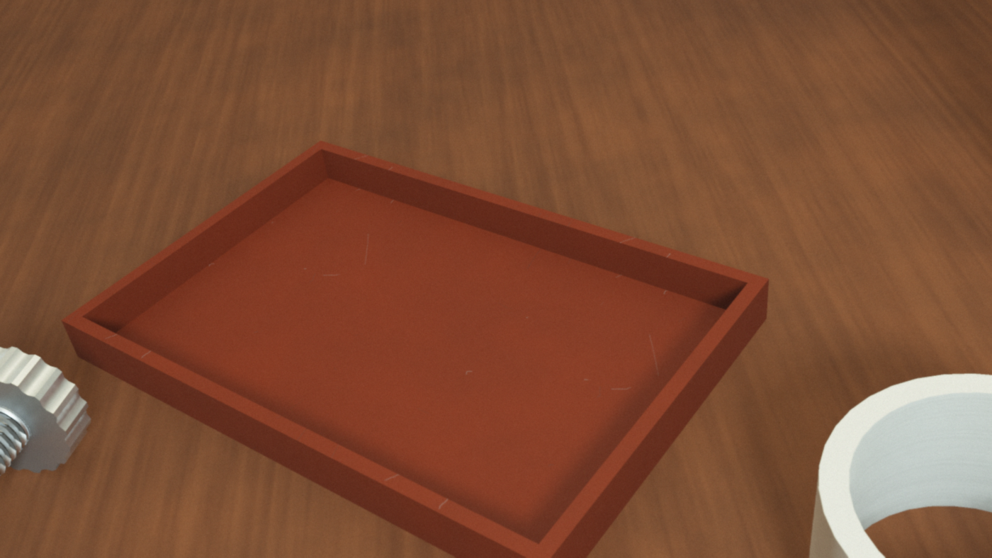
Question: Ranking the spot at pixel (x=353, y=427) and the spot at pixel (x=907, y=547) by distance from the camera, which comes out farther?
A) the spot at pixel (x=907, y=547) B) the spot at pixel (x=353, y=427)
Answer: B)

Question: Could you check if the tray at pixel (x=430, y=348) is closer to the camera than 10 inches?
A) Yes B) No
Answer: B)

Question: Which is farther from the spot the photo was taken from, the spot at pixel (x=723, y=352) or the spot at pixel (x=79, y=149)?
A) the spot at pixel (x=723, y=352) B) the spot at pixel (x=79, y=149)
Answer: B)

